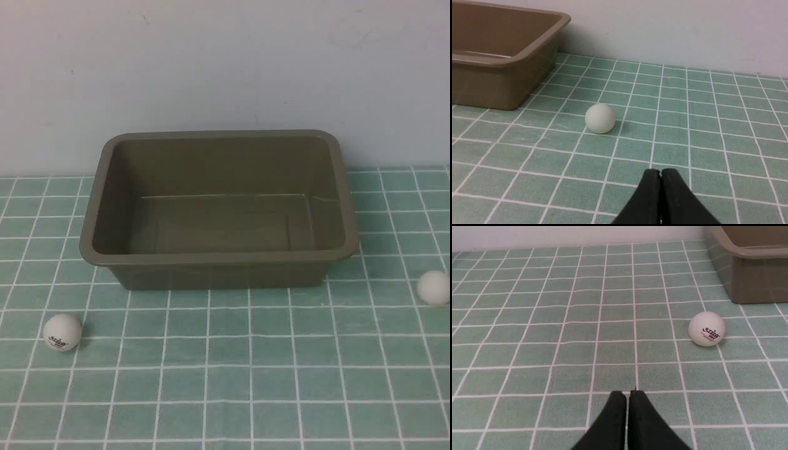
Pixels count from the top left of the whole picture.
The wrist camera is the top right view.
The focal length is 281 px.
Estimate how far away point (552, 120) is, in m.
0.39
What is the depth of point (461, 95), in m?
0.38
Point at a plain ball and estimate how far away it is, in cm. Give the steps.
Position in the image: (600, 118)
Opposite edges: (584, 118), (615, 118)
Apparent size = 615 − 584 = 31 px
True size ≈ 4.1 cm
Depth = focal length × true size ÷ apparent size = 281 × 4.1 ÷ 31 = 37.2 cm
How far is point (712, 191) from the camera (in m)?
0.32
